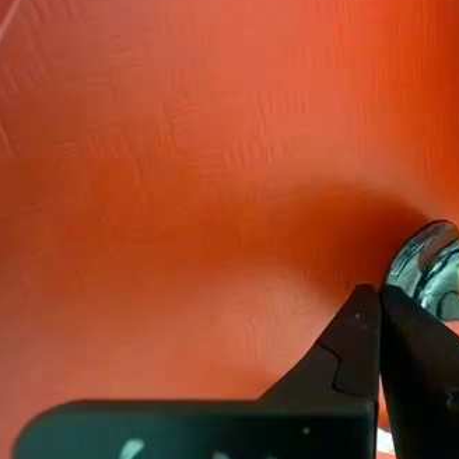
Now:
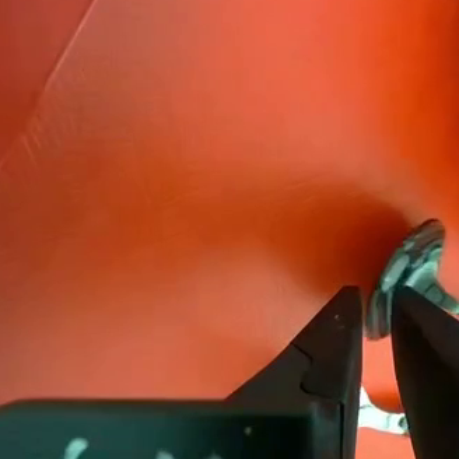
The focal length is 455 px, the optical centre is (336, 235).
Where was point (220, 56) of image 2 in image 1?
[188, 58]
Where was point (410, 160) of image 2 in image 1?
[415, 164]
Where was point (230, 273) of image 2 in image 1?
[211, 296]
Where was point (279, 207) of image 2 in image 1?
[265, 223]
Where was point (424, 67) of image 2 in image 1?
[429, 62]
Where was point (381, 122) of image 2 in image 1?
[380, 124]
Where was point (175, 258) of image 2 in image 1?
[147, 283]
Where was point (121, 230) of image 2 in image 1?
[80, 256]
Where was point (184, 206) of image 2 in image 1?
[153, 226]
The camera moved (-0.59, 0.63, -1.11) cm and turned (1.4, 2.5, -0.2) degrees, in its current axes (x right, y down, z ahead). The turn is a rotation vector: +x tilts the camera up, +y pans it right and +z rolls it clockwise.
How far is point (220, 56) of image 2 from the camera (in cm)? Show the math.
Same point in image 1: (188, 58)
Lens distortion: small
With the camera's turn undone = (188, 58) rotated by (-1.4, -2.5, 0.2) degrees = (168, 68)
Parallax in x = 168 - 220 = -52 px
Pixels from centre = 168 - 336 = -168 px
Depth = (focal length * move right - pixels from centre * move ahead) / parallax = (455 * (-0.59) - (-168) * (-1.11)) / (-52) = (-268.45 - 186.48) / (-52) = -454.93 / (-52) = 8.7 cm
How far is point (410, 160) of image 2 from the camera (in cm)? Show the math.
Same point in image 1: (415, 164)
Lens distortion: small
With the camera's turn undone = (415, 164) rotated by (-1.4, -2.5, 0.2) degrees = (395, 176)
Parallax in y = 176 - 160 = 16 px
Pixels from centre = 176 - 235 = -59 px
Depth = (focal length * move down - pixels from centre * move ahead) / parallax = (455 * 0.63 - (-59) * (-1.11)) / 16 = (286.65 - 65.49) / 16 = 221.16 / 16 = 13.8 cm
